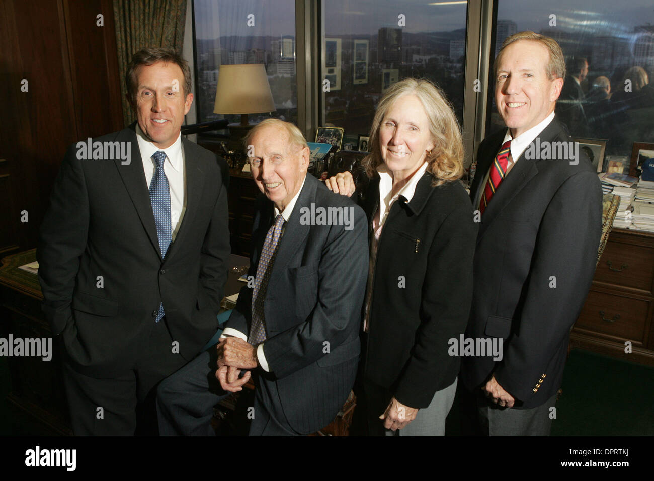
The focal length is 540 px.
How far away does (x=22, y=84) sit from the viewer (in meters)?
4.58

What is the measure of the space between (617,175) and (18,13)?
4.71 metres

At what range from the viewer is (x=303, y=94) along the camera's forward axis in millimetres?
4898

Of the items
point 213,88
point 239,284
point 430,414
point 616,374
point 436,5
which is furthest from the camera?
point 213,88

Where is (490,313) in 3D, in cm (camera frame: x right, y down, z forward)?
(52, 23, 174)

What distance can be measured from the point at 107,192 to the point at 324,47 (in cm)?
340

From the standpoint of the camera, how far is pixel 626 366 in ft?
11.1

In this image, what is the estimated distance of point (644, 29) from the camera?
3.36 m

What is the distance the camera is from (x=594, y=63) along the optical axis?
357 cm

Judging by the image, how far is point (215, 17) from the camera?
5.30 m

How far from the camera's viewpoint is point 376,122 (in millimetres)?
1755

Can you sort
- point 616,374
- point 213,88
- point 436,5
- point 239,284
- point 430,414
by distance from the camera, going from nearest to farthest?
point 430,414 → point 239,284 → point 616,374 → point 436,5 → point 213,88

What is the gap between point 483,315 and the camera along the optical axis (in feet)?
5.72

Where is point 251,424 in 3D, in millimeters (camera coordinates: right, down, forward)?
(-260, 631, 1869)

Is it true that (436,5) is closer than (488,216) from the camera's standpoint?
No

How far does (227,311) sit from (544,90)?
151 cm

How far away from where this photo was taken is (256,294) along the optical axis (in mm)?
1908

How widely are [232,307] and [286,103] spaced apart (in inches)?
124

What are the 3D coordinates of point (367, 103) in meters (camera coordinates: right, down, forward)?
(0.35, -1.17, 4.65)

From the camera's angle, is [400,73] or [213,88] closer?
[400,73]

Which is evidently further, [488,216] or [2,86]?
[2,86]

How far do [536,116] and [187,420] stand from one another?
5.13 ft

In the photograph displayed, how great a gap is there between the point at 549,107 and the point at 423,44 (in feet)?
8.80
